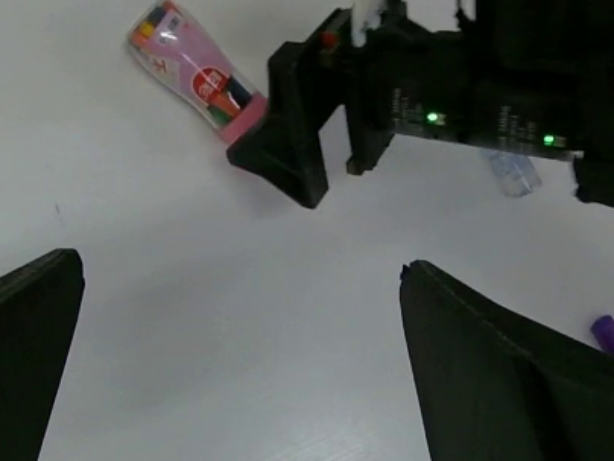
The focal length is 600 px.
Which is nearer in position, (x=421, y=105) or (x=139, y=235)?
(x=421, y=105)

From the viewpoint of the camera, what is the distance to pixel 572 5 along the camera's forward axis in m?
0.241

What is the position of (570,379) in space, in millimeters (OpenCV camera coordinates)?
(32, 18, 76)

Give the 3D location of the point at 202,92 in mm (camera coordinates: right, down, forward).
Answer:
(-73, -97, 412)

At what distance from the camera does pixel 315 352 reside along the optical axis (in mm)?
466

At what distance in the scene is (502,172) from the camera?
57.8 cm

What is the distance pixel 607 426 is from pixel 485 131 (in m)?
0.261

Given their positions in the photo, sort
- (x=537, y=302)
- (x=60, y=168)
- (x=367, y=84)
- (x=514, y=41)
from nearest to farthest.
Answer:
(x=514, y=41) → (x=367, y=84) → (x=60, y=168) → (x=537, y=302)

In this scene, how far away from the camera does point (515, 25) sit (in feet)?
0.835

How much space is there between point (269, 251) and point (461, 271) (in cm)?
19.1

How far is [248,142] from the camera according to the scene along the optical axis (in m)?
0.366

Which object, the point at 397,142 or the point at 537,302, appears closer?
the point at 397,142

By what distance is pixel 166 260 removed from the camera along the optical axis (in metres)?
0.417

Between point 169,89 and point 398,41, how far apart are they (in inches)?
7.44

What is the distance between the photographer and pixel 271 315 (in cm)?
45.2

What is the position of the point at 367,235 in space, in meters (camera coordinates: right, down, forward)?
(0.049, 0.003, 0.505)

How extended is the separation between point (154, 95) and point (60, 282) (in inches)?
12.62

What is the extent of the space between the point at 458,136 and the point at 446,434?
0.745 ft

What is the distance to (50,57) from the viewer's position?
0.395 m

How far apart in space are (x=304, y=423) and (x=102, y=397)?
15.2 centimetres

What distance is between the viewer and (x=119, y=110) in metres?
0.414

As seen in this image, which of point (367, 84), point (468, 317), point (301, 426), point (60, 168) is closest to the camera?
point (468, 317)

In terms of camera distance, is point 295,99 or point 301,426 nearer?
point 295,99
